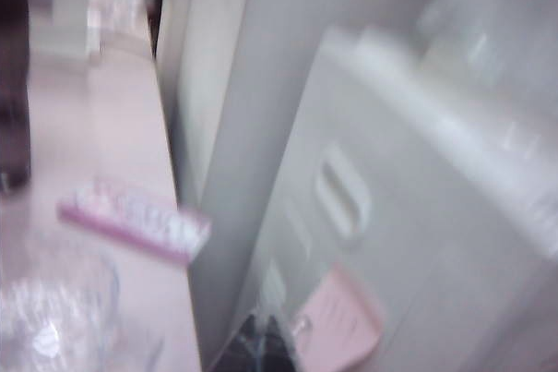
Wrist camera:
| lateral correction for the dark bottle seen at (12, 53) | Left. |
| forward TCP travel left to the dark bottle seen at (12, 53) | 26.6 cm. |
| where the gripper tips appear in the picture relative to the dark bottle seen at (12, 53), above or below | Below. |
